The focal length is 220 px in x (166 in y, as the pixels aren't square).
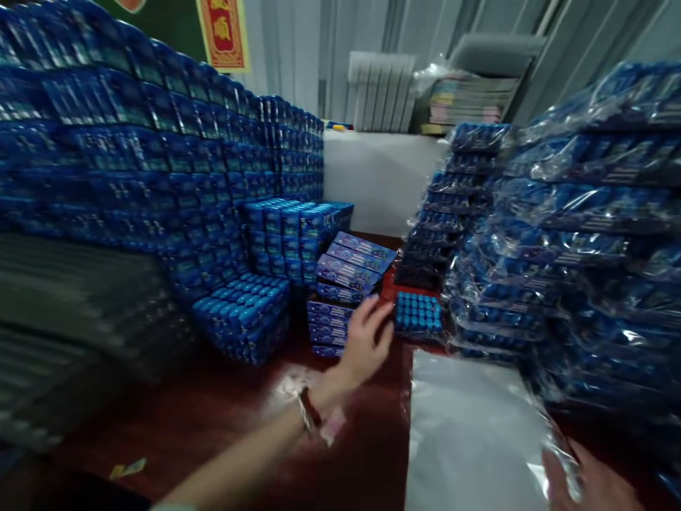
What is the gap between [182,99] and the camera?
0.336 metres

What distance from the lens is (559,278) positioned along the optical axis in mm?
371

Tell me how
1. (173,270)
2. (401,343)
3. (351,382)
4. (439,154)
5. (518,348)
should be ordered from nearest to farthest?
(351,382), (173,270), (518,348), (401,343), (439,154)

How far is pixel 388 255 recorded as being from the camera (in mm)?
417

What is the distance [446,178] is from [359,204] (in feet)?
1.081

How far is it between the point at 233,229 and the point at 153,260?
0.521ft

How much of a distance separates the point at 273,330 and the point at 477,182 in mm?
744

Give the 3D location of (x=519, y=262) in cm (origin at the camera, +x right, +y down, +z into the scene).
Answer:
(30.5, 1.6, 37.3)

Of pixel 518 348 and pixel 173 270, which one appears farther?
pixel 518 348

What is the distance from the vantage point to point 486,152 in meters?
0.563

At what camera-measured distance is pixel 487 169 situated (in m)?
0.596

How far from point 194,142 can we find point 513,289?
2.140 ft

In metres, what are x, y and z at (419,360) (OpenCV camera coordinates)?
(0.182, 0.320, 0.513)

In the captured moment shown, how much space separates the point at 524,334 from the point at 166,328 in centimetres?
69.7

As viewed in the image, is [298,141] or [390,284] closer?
[298,141]

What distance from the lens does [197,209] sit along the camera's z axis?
399 mm

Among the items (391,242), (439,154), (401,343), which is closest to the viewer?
(401,343)

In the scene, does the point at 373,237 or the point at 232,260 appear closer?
the point at 232,260

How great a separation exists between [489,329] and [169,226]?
0.636 m

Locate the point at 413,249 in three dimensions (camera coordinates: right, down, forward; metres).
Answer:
(0.257, -0.027, 0.782)

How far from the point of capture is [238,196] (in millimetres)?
486

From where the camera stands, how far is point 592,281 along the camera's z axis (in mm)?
347

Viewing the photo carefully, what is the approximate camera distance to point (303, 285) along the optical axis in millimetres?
542
